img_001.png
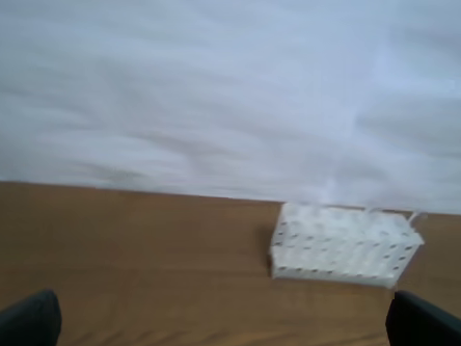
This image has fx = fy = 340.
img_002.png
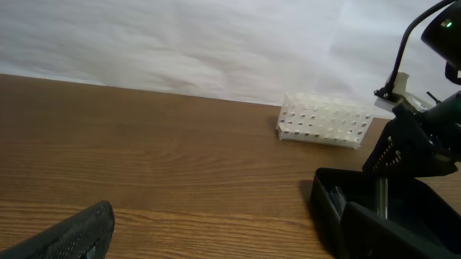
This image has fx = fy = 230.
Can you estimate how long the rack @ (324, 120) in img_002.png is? around 18.5 centimeters
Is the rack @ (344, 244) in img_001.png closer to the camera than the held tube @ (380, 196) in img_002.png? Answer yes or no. no
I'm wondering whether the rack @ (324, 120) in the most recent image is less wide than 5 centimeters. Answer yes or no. no
